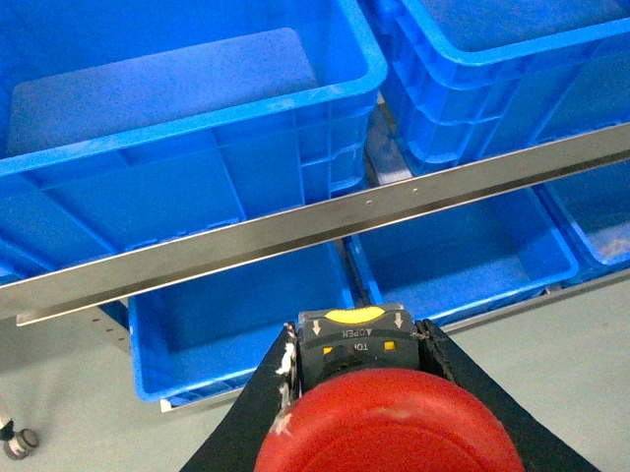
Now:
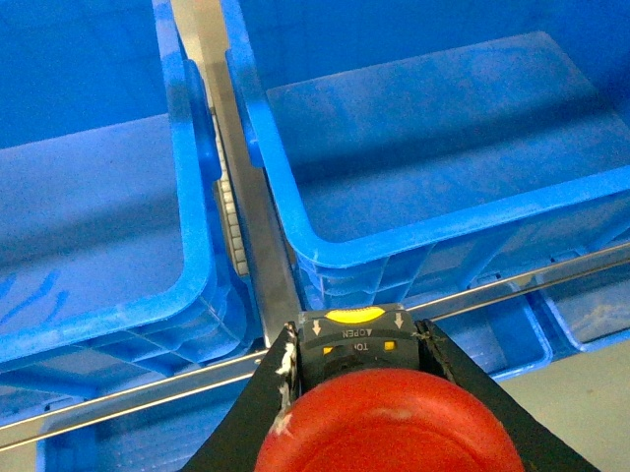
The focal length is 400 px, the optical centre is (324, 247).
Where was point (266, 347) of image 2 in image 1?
[379, 186]
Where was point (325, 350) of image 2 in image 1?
moved
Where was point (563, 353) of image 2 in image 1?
[586, 272]
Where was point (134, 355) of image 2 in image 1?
[304, 158]
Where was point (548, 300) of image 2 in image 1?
[573, 223]
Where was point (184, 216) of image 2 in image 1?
[358, 40]
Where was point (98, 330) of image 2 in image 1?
[318, 98]
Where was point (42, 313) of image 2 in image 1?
hidden
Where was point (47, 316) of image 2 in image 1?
hidden
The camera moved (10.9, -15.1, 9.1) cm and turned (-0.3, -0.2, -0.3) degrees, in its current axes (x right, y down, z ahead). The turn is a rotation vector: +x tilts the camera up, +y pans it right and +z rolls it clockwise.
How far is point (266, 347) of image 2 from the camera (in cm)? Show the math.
Match in image 1: (379, 186)
Lens distortion: small
Without the rotation = (379, 186) rotated by (0.3, 0.2, 0.3) degrees = (381, 184)
Disparity in y = 184 − 347 = -163 px
Pixels from centre = 184 − 247 = -63 px
Depth = (focal length × move down − pixels from centre × move ahead) ÷ disparity = (400 × (-15.1) − (-63) × 9.1) ÷ (-163) = (-6040 − (-573.3)) ÷ (-163) = -5466.7 ÷ (-163) = 33.5 cm
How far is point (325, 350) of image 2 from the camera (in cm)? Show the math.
Match in image 1: it moved, so can't triangulate
Depth by eye ≈ 8.4 cm
